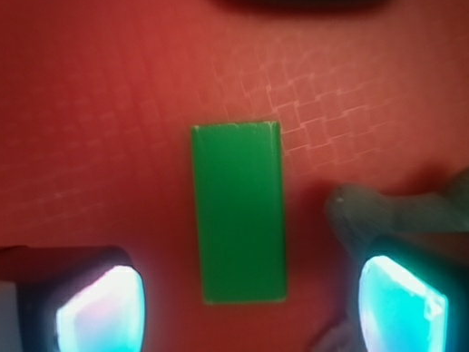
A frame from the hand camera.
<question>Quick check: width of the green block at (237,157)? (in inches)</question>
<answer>Approximately 1.1 in.</answer>
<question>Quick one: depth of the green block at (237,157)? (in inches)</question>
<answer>3.8 in or so.</answer>
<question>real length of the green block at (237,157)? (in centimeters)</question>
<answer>Probably 6.0 cm.</answer>
